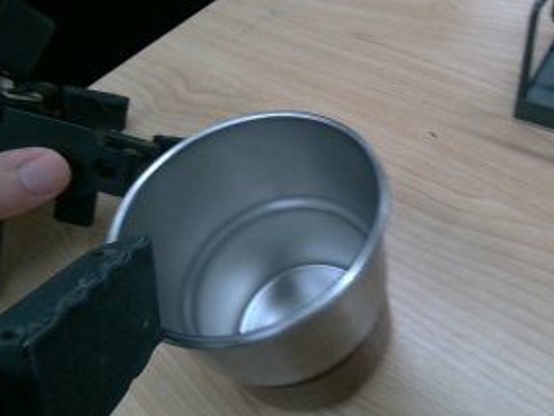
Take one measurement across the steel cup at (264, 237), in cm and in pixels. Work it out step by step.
Physical size ≈ 8.3 cm
Endpoints: (204, 132), (336, 364)
Apparent size = √((336 − 204)² + (364 − 132)²) = 267 px
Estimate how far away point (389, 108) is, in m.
0.255
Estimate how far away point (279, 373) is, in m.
0.116
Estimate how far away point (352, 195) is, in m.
0.144
